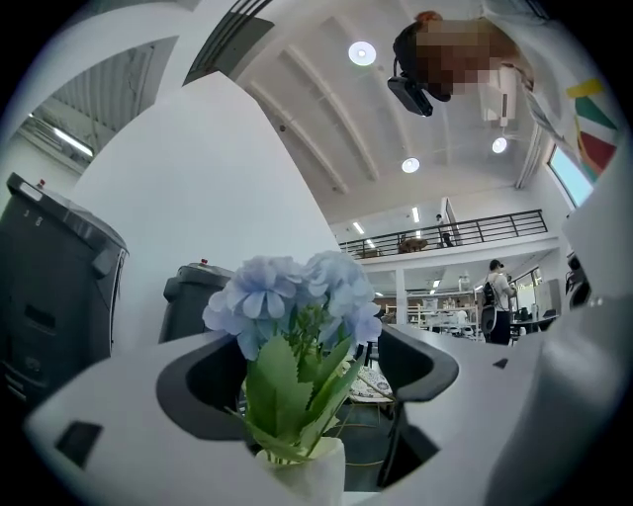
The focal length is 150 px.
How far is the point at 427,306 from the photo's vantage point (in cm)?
397.4

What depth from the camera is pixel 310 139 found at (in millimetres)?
4886

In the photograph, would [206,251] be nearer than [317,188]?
Yes

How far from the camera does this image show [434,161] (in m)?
4.65

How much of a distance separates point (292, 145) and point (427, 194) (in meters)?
5.73

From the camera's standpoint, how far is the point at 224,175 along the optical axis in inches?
50.19

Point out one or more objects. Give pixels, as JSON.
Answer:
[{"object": "white vase", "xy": [309, 475]}]

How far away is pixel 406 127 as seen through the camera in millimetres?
3776

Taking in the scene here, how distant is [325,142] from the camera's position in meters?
5.05

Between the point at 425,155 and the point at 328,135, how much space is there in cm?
389.6

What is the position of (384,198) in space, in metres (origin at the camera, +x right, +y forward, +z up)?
(2.930, 6.052, 2.500)

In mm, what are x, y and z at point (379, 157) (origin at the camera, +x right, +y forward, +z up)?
(2535, 5280, 4005)

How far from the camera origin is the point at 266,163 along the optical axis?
5.837 feet

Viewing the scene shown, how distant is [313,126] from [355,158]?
218.4 cm

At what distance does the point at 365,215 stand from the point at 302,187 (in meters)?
4.67

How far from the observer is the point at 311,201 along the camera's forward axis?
102.25 inches

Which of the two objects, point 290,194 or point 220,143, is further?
point 290,194
